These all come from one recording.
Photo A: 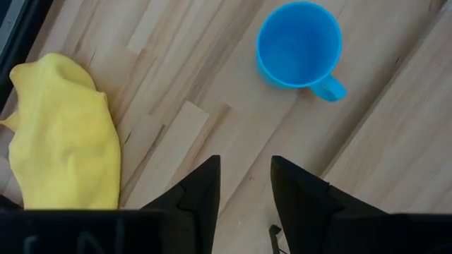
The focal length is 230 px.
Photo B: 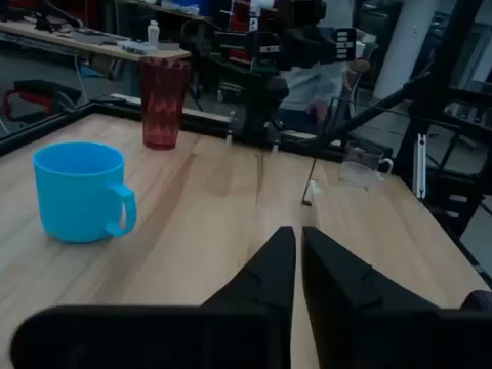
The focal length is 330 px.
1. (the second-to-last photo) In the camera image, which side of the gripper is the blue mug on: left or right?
Right.
